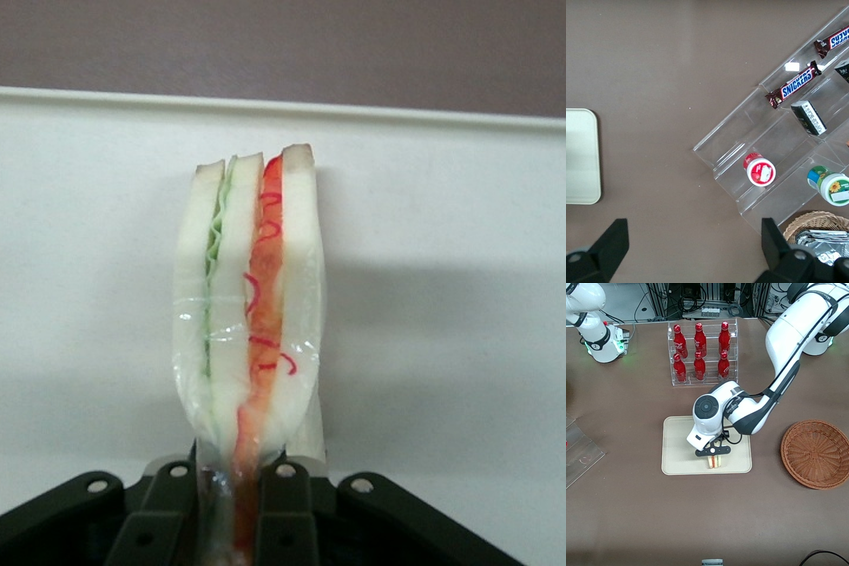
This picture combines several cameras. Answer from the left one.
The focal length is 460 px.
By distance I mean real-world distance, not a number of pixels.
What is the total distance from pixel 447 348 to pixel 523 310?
3.9 cm

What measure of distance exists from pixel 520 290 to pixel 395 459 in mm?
103

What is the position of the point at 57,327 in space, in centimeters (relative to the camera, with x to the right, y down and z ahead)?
(-11.1, 2.2, 22.2)

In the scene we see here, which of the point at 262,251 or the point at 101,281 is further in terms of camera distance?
the point at 101,281

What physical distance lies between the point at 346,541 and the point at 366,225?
0.448 feet

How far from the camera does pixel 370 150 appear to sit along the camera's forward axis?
0.203 metres

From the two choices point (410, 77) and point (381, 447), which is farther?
point (381, 447)

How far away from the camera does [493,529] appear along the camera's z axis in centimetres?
23.5

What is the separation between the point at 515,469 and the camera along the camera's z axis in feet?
0.751

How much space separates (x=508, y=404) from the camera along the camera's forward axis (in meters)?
0.223

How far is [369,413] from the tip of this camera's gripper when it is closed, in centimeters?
8.5

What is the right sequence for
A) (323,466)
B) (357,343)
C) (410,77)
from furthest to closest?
1. (357,343)
2. (410,77)
3. (323,466)

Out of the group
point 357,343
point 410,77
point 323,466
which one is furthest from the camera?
point 357,343

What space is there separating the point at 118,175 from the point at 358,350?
13.8 centimetres

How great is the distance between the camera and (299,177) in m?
0.157

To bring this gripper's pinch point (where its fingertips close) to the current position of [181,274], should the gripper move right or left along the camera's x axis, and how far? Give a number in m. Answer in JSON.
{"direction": "left", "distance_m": 0.018}

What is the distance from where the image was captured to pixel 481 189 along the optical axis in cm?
20.5

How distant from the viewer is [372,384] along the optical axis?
223mm

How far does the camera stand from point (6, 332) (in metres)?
0.223

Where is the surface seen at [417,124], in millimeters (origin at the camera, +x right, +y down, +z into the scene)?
(58, -69, 200)

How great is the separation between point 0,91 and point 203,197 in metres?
0.121

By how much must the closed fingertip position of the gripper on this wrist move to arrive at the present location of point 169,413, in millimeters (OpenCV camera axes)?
(-44, 11, 66)

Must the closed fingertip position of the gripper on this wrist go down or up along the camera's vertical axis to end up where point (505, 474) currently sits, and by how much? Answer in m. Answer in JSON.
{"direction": "down", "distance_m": 0.042}

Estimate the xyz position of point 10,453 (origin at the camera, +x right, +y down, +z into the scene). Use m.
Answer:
(-0.142, 0.089, 0.235)

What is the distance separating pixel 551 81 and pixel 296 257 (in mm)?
147

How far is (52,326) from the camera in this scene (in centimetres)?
22.2
